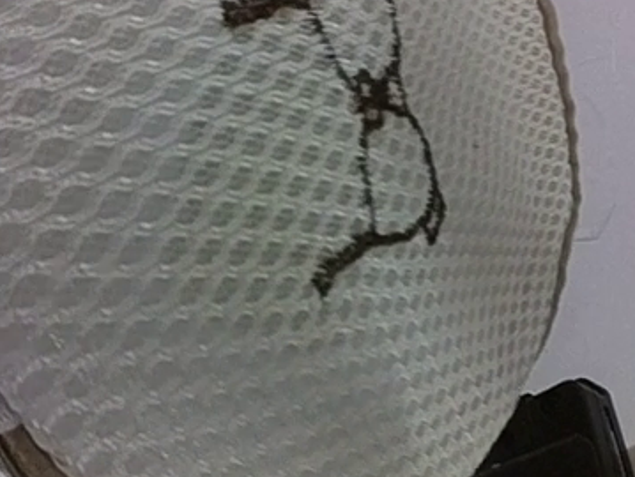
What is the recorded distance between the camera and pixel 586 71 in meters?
0.662

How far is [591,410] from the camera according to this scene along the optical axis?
0.518 ft

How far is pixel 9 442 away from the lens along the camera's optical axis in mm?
58

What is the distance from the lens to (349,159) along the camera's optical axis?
96 mm

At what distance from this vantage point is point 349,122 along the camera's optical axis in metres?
0.096

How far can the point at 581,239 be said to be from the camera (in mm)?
706

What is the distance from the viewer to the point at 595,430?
6.04 inches

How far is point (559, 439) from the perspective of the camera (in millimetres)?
154

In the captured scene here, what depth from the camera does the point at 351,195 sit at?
97 mm

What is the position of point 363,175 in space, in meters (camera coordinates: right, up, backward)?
(0.008, 0.010, -0.099)
